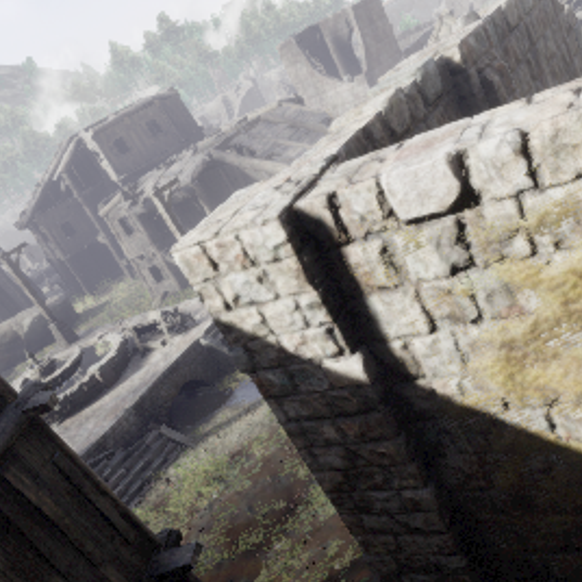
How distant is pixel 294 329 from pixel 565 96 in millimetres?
2888

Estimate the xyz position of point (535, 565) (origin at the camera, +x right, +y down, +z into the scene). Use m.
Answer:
(2.62, 2.93, 6.78)

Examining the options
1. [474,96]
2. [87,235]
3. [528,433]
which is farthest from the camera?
[87,235]

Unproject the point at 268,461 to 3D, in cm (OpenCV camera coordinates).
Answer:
(-57, 473, 1892)

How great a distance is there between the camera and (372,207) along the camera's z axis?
5.62m

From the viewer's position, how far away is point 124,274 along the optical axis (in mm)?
52049

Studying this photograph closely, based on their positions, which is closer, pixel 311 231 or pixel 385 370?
pixel 311 231

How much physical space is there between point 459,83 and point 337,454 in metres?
5.43

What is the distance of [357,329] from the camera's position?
6296mm

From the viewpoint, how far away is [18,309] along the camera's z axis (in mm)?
56387

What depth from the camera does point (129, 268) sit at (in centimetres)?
4934

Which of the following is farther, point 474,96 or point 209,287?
point 474,96

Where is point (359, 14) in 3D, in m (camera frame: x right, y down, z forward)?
(5.28, -18.73, 52.37)

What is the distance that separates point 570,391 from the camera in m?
5.50

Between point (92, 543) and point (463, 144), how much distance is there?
259 inches

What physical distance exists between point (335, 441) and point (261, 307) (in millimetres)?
1590

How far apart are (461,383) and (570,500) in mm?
1601

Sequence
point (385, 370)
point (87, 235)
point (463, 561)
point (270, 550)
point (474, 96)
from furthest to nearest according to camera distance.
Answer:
point (87, 235) → point (270, 550) → point (474, 96) → point (463, 561) → point (385, 370)

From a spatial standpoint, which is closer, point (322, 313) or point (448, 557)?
point (322, 313)

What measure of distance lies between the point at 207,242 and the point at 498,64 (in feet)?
19.3

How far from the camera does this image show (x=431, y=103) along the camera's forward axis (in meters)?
8.94

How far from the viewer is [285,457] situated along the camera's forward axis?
18880 mm

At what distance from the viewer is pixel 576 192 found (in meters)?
4.70
